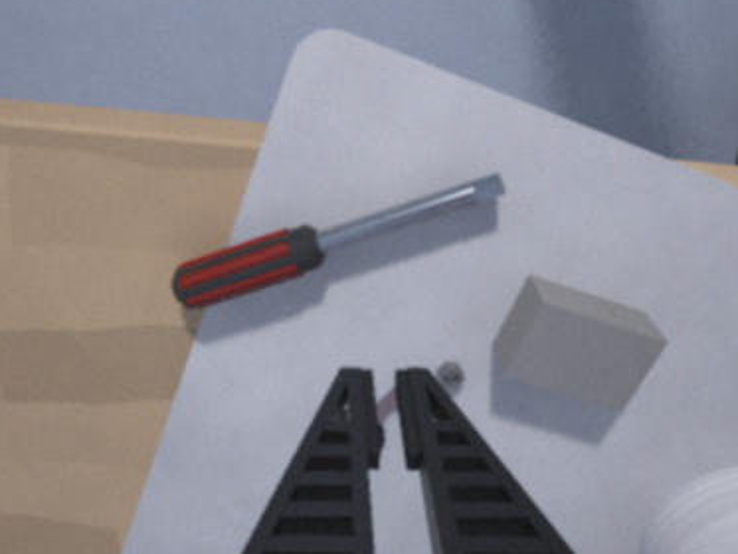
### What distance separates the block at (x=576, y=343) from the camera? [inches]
Roughly 9.8 in.

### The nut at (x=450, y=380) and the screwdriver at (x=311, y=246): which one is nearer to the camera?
Looks like the screwdriver.

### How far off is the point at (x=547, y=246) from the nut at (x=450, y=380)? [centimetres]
That's roughly 6.9 cm.

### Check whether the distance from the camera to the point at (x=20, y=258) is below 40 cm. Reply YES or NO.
YES

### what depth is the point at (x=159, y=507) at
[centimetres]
About 31.4 cm from the camera.

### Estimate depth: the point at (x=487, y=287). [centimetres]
26.2 cm, roughly.

